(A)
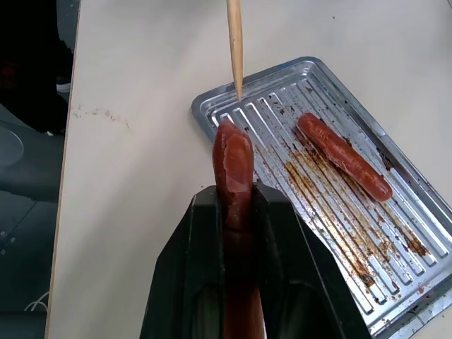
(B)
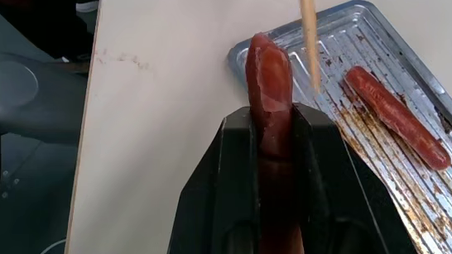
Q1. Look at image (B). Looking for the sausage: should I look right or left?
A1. right

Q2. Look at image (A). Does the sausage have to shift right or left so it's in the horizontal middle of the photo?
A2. left

